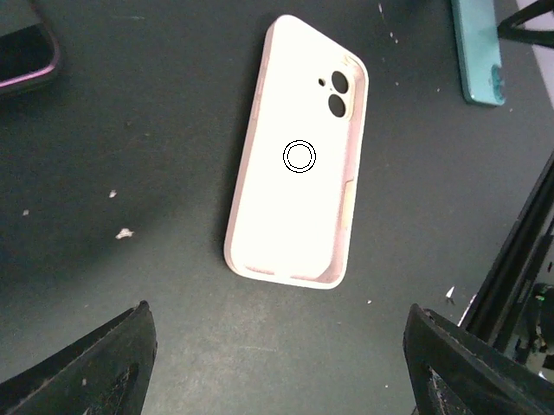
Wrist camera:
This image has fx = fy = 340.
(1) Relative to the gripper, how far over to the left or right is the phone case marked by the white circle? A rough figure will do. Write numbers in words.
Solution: one centimetre right
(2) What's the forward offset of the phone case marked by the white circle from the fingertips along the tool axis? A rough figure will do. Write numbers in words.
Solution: twelve centimetres
